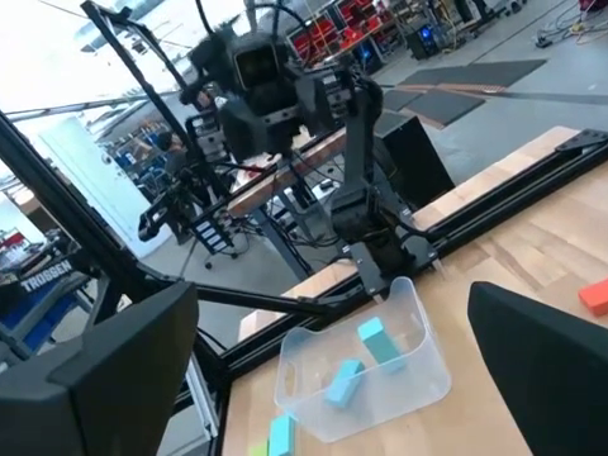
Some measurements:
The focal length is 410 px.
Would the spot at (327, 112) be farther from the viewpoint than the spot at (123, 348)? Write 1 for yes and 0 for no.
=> 1
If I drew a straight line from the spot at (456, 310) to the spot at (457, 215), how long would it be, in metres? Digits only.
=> 0.208
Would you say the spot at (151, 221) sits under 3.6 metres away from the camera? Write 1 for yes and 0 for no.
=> 1
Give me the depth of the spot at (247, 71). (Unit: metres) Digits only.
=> 0.437
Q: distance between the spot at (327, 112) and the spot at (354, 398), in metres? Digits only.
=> 0.312
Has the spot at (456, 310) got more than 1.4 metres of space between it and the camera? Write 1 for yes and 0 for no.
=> 0
